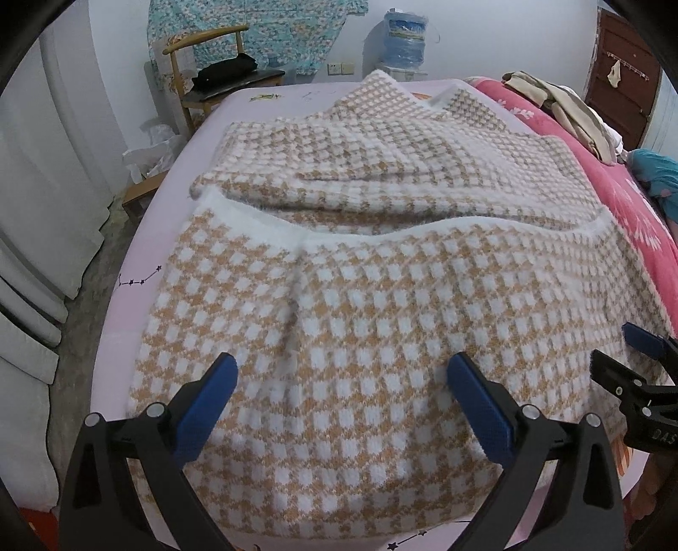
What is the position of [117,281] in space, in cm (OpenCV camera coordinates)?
(-19.4, -0.3, 16.8)

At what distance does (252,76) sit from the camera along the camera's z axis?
32.05 inches

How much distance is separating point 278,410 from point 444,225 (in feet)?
0.414

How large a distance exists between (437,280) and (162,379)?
14.7 cm

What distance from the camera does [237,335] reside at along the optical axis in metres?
0.125

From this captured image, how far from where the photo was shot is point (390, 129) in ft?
0.684

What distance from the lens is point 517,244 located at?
12.3cm

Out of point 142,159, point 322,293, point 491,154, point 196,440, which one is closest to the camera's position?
point 196,440

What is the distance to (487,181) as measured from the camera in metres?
0.172

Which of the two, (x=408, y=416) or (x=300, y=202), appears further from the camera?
(x=300, y=202)

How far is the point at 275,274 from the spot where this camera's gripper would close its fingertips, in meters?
0.055

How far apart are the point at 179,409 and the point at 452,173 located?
21.9cm

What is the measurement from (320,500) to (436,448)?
5.5cm

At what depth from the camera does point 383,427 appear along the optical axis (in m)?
0.097

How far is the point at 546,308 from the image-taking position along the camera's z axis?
10.6 cm

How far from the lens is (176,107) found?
1.064 metres

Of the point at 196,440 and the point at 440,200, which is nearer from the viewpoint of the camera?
the point at 196,440

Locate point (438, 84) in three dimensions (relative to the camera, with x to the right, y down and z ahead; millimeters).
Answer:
(231, -460, 434)

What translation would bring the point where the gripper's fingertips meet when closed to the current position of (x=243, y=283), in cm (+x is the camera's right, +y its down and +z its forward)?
(-5.2, -3.6, 0.7)

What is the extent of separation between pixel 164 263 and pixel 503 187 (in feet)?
0.925

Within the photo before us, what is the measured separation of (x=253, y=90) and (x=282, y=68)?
1131 millimetres

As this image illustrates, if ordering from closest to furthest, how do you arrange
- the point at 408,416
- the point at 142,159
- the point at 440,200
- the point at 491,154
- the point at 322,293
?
the point at 408,416
the point at 322,293
the point at 440,200
the point at 491,154
the point at 142,159

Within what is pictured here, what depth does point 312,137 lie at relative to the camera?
20.4cm

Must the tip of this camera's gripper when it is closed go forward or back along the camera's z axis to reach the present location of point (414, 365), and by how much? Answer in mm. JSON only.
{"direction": "back", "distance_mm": 23}

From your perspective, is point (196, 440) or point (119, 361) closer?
point (196, 440)

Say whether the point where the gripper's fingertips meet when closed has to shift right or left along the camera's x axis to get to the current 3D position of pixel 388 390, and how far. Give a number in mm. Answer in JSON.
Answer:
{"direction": "right", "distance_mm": 22}

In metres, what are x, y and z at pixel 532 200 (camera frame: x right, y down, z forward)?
(0.162, -0.071, 0.165)
